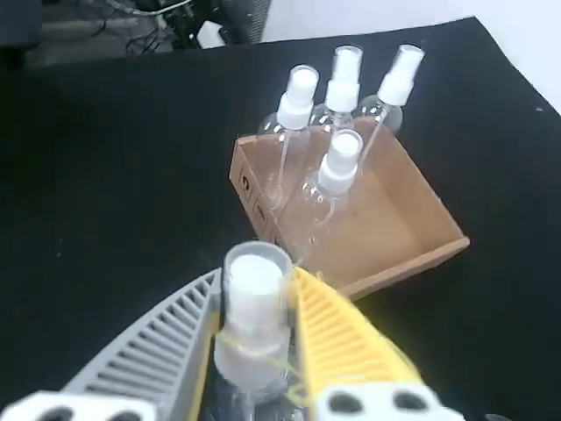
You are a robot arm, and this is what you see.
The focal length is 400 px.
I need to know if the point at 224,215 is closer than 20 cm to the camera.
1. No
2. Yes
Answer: 1
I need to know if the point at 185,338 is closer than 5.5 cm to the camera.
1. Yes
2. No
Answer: 2
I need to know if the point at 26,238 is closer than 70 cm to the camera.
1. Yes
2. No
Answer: 1
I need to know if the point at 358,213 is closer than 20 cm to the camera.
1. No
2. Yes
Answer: 1
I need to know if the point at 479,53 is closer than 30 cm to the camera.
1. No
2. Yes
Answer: 1
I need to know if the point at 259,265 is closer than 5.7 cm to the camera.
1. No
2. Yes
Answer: 1
